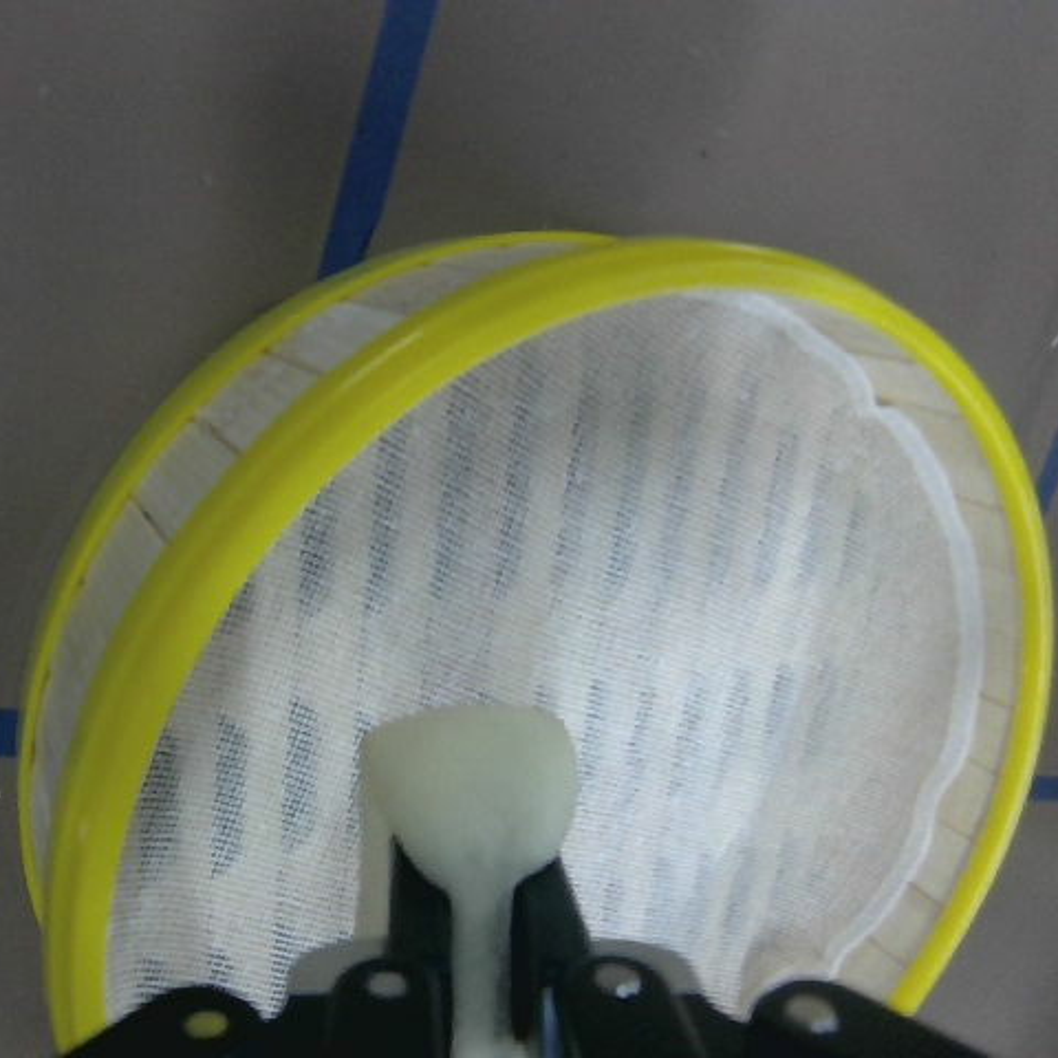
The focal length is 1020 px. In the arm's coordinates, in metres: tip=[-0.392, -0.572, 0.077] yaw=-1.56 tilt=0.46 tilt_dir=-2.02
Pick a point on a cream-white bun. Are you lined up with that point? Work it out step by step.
Cream-white bun: at (470, 799)
Going straight down, the gripper lands at: (346, 742)
Error right in the picture ≈ -0.007 m (measured parallel to the ground, though from here the point appears right of the landing spot)
Error up in the picture ≈ 0.027 m (measured parallel to the ground, though from here the point appears below the landing spot)
Picture right, in the arm's axes = (cos(yaw), sin(yaw)) = (cos(-1.56), sin(-1.56)) = (0.011, -1.000)
Picture up, in the arm's axes = (-sin(yaw), cos(yaw)) = (1.000, 0.011)
Move = error right × picture right + error up × picture up = -0.007 × (0.011, -1.000) + 0.027 × (1.000, 0.011) = (0.027, 0.007) m
Target = tip + move = (-0.392, -0.572) + (0.027, 0.007) = (-0.365, -0.565) m
Length of the move = √(0.027² + 0.007²) = 0.028 m
Lined up (within 0.02 m)? 0.028 ≥ 0.02, so no
